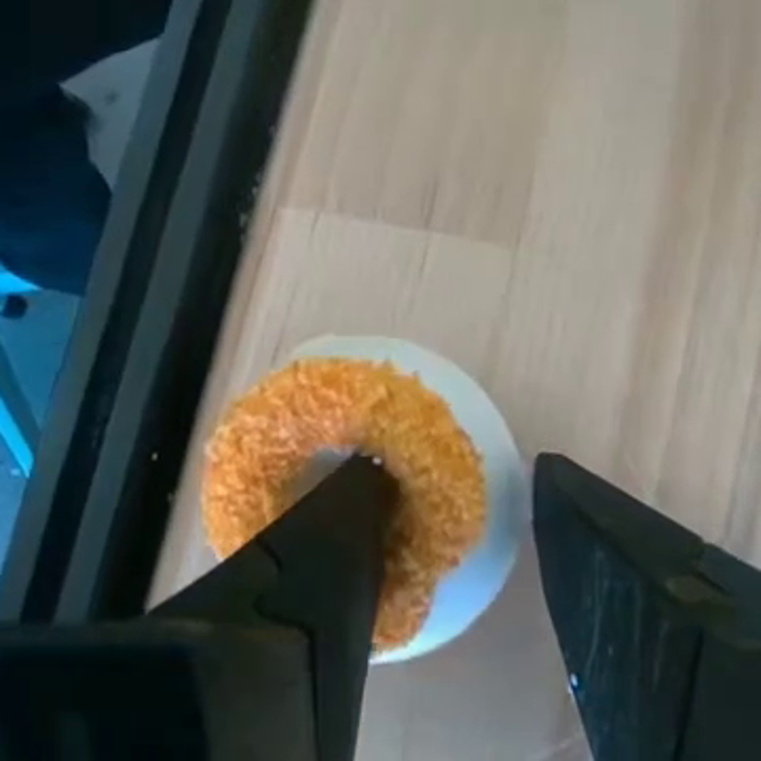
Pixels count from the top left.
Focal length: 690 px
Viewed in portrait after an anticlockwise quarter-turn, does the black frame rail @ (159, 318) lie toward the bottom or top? Bottom.
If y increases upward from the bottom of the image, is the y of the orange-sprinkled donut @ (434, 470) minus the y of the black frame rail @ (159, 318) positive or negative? Negative.
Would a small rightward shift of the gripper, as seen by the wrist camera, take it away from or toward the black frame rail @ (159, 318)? Away from.
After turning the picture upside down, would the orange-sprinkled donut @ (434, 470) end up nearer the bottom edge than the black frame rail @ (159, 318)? No.
